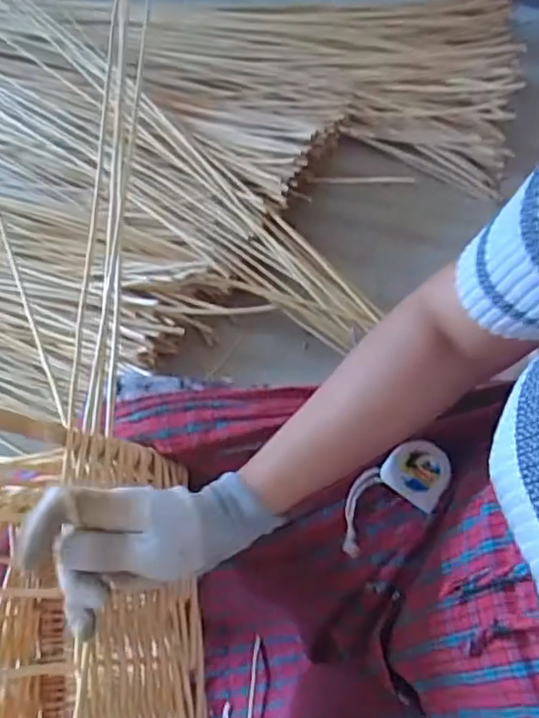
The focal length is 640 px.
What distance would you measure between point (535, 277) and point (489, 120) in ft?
3.206

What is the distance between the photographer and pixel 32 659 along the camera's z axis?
1.981 feet

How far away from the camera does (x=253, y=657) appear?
31.53 inches

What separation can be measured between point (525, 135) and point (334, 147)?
1.188 feet

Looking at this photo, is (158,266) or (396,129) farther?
(396,129)

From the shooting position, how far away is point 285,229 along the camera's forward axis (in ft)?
3.494

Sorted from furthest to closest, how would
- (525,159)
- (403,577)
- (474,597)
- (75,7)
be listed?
(75,7)
(525,159)
(403,577)
(474,597)

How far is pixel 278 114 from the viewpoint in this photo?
1.243 metres

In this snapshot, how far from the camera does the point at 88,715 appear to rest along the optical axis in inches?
16.68

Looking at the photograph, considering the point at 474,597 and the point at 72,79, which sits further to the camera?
the point at 72,79

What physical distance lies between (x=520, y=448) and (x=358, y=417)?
168 mm

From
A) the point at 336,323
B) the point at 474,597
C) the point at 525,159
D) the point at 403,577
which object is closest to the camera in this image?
the point at 474,597

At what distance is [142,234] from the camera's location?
1.075 metres

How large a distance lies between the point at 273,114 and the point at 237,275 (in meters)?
0.394

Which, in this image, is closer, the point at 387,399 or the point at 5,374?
the point at 387,399

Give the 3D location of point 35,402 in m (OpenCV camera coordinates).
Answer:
(-0.371, 0.070, 1.005)

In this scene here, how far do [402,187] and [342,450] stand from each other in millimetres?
813

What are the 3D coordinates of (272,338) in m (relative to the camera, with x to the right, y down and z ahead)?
(0.005, -0.035, 1.073)

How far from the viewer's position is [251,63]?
1309 mm

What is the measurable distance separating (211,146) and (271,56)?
31.4 cm

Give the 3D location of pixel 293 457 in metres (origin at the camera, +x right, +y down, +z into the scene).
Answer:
(0.018, 0.074, 0.480)

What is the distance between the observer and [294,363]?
1085 mm

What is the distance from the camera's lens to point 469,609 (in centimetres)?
44.1
